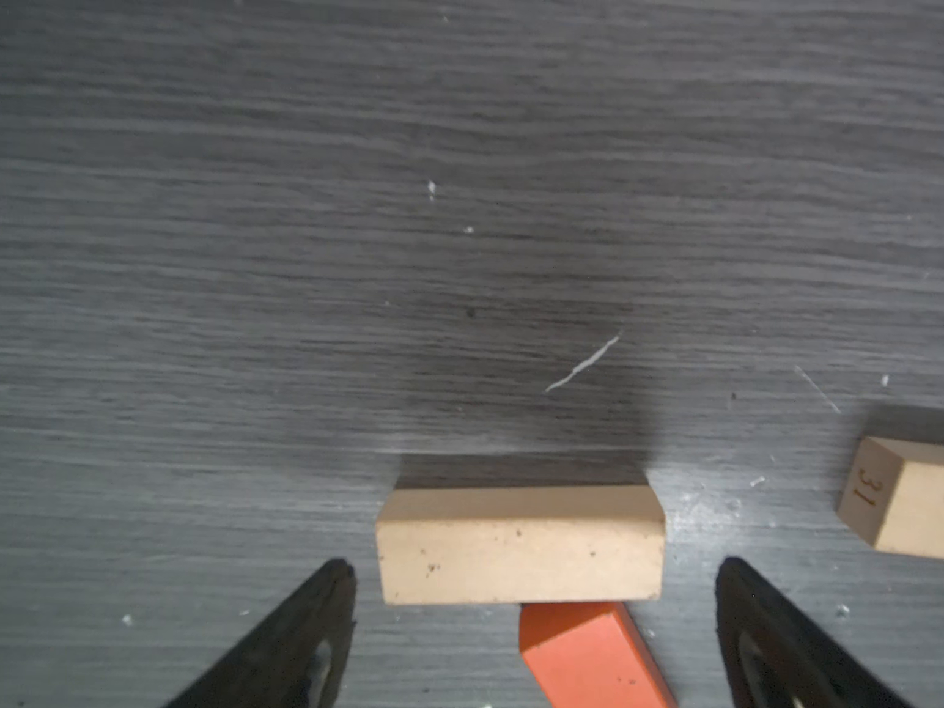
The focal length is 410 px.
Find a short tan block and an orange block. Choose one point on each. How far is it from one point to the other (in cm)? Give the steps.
Short tan block: pixel (519, 546), depth ≈ 10.7 cm
Orange block: pixel (595, 667), depth ≈ 11.6 cm
Difference in the image plane ≈ 4.2 cm
Depth difference = 11.6 − 10.7 = 0.9 cm
Straight-line distance = √(difference in the image plane² + depth difference²) = √(4.2² + 0.9²) = 4.3 cm
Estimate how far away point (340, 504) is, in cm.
12.0
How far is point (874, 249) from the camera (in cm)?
10.7
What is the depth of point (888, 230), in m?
0.106
